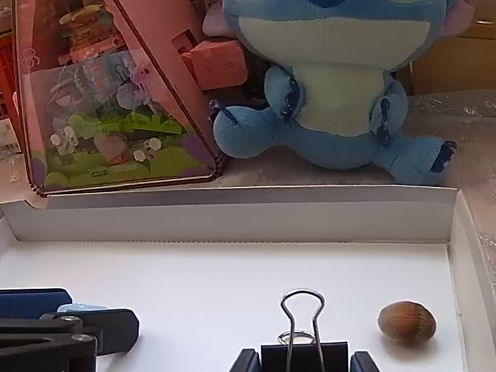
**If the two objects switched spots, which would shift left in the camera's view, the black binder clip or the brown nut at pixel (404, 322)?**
the brown nut

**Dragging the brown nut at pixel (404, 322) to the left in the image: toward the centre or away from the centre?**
toward the centre

